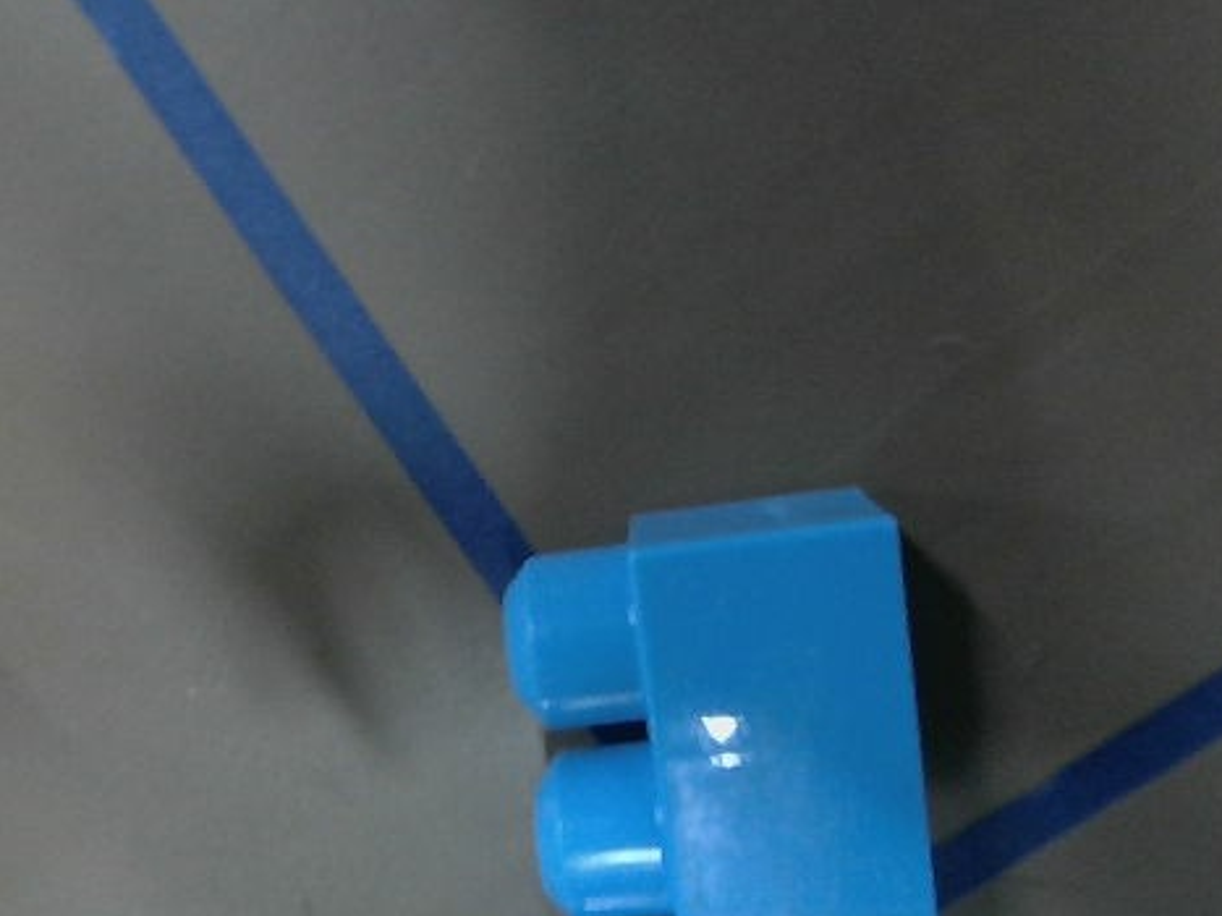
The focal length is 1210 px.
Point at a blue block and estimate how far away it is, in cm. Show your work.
Pixel: (736, 857)
Edge pixels: (539, 852), (924, 813)
Size in the image = √((924 - 539)² + (852 - 813)²) = 387 px
Actual size ≈ 5.7 cm
Depth = focal length · actual size / size in the image = 1210 · 5.7 / 387 = 17.8 cm
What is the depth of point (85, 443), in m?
0.204
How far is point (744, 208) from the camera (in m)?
0.190
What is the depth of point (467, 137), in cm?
19.1
